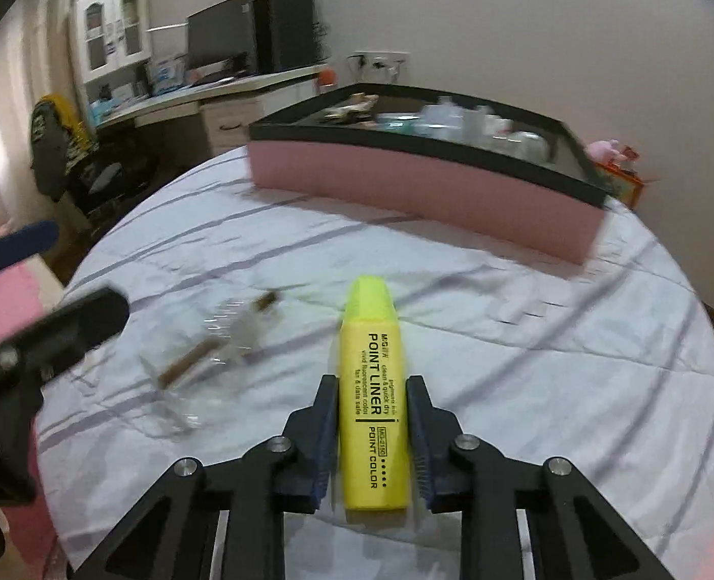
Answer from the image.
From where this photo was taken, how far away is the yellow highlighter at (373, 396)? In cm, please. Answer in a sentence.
I'd say 10.3 cm.
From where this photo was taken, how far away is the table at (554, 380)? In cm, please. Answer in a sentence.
I'd say 11.8 cm.
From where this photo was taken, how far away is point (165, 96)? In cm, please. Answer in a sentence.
I'd say 118.8 cm.
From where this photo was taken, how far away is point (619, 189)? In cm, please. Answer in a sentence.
I'd say 82.7 cm.
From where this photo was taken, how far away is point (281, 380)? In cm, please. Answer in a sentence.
I'd say 12.5 cm.
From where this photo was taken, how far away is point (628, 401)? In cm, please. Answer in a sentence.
I'd say 10.2 cm.
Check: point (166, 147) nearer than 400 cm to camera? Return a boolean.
true
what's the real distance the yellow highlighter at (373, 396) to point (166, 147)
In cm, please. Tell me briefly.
About 258.5 cm apart.
